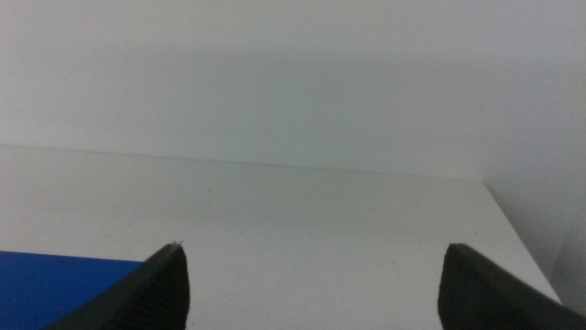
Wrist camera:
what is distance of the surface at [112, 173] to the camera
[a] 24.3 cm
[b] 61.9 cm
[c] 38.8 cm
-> b
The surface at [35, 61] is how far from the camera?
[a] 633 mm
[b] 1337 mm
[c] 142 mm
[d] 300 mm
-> a
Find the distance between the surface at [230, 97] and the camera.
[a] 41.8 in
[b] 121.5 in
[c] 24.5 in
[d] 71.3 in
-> c
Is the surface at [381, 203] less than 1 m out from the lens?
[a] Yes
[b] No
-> a
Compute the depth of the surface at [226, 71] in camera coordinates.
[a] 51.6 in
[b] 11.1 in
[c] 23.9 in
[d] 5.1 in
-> c
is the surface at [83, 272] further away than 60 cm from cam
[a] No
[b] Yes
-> a
